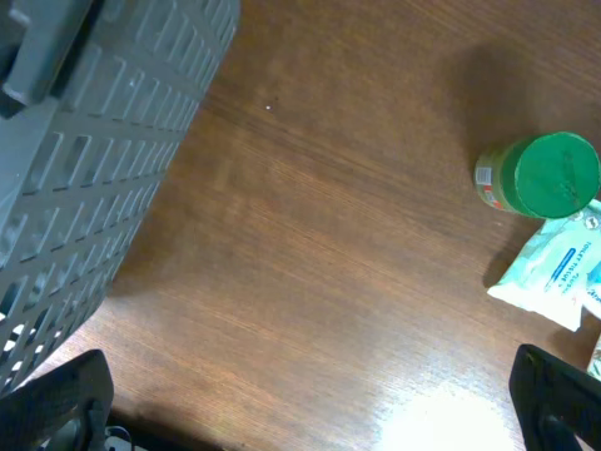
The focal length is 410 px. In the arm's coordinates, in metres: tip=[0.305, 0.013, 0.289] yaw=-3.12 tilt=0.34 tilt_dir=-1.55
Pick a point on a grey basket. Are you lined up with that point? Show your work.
Grey basket: pixel (66, 169)
Where the gripper would land: (313, 226)
Offset right in the picture ≈ -0.107 m
Offset up in the picture ≈ 0.047 m
Picture right, in the arm's axes = (cos(yaw), sin(yaw)) = (cos(-3.12), sin(-3.12)) = (-1.000, -0.022)
Picture up, in the arm's axes = (-sin(yaw), cos(yaw)) = (0.022, -1.000)
Move = offset right × picture right + offset up × picture up = -0.107 × (-1.000, -0.022) + 0.047 × (0.022, -1.000) = (0.108, -0.045) m
New position = tip + move = (0.305, 0.013) + (0.108, -0.045) = (0.413, -0.032) m
Length of the move = √(0.108² + (-0.045)²) = 0.117 m
Lined up (within 0.02 m)? 0.117 ≥ 0.02, so no
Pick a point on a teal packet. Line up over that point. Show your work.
Teal packet: pixel (576, 239)
Where the gripper would land: (313, 226)
Offset right in the picture ≈ 0.228 m
Offset up in the picture ≈ -0.003 m
Picture right, in the arm's axes = (cos(yaw), sin(yaw)) = (cos(-3.12), sin(-3.12)) = (-1.000, -0.022)
Picture up, in the arm's axes = (-sin(yaw), cos(yaw)) = (0.022, -1.000)
Move = offset right × picture right + offset up × picture up = 0.228 × (-1.000, -0.022) + (-0.003) × (0.022, -1.000) = (-0.228, -0.002) m
New position = tip + move = (0.305, 0.013) + (-0.228, -0.002) = (0.077, 0.011) m
Length of the move = √((-0.228)² + (-0.002)²) = 0.228 m
Lined up to begin with (within 0.02 m)? 0.228 ≥ 0.02, so no
